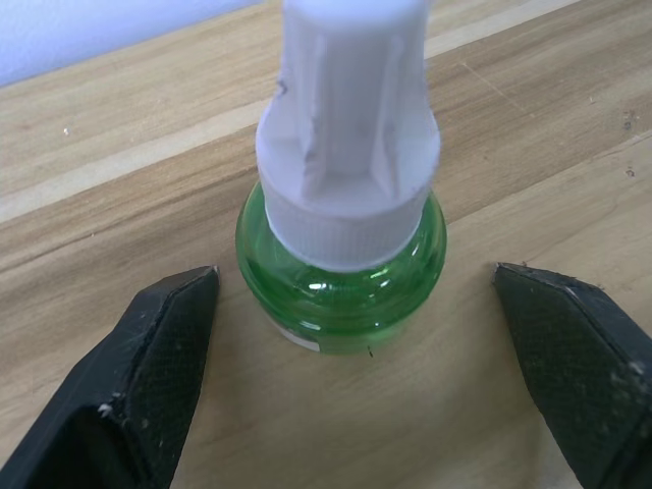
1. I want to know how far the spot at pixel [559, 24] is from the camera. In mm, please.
146 millimeters
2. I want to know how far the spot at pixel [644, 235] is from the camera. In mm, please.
109 millimeters
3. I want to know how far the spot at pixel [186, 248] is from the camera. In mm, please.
110 millimeters
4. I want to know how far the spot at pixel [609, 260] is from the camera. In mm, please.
106 millimeters
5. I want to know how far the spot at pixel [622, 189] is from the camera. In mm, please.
115 millimeters
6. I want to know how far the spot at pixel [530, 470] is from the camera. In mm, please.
84 millimeters
